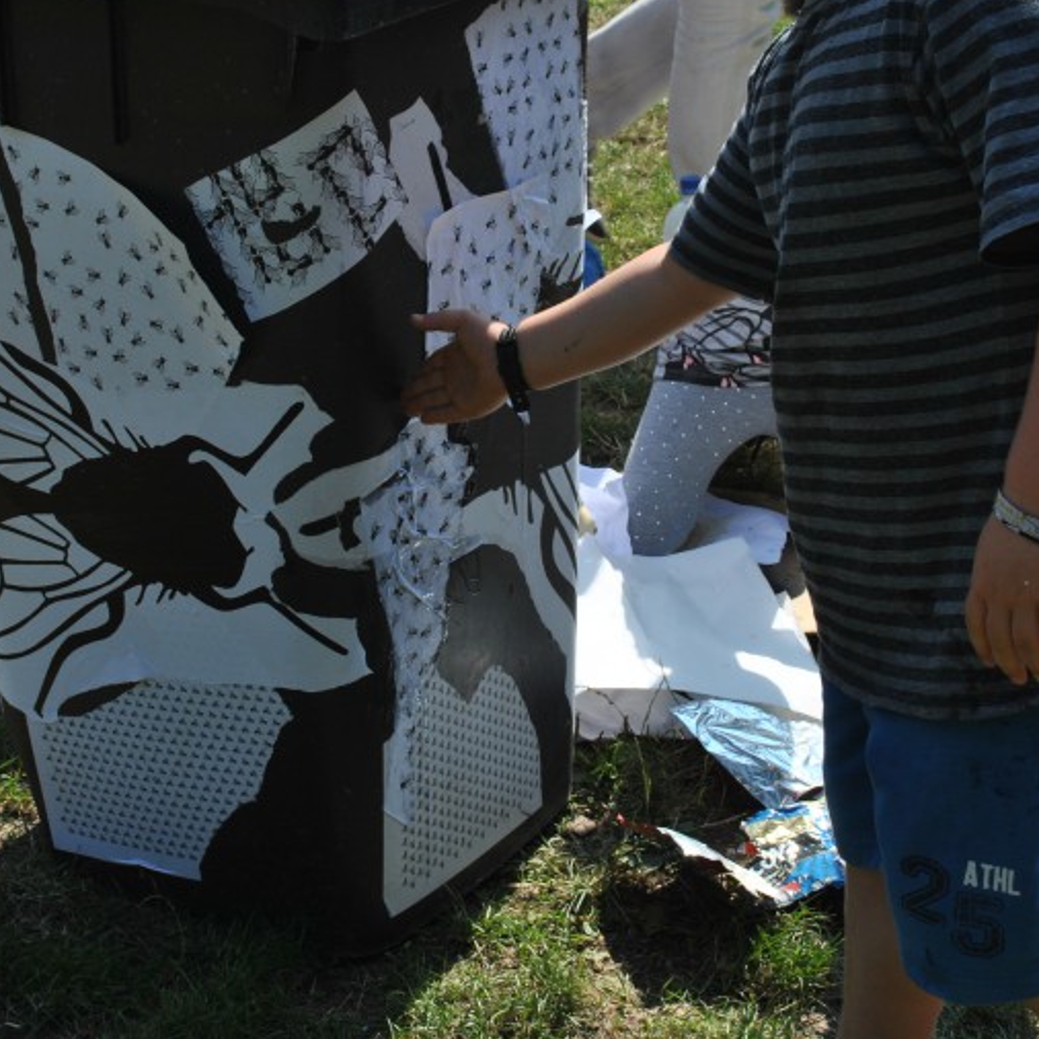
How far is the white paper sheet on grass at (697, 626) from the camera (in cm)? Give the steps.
Endpoints: (574, 680), (820, 682)
True size ≈ 34.8 cm
Size in pixels = √((820 − 574)² + (682 − 680)²) = 246 px
Focal length ≈ 2060 px
Depth = focal length × true size ÷ size in pixels = 2060 × 34.8 ÷ 246 = 291.4 cm
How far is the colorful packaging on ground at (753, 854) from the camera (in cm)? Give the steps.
Endpoints: (617, 822), (824, 802)
True size ≈ 25.2 cm
Size in pixels = √((824 − 617)² + (822 − 802)²) = 208 px
Depth = focal length × true size ÷ size in pixels = 2060 × 25.2 ÷ 208 = 249.6 cm
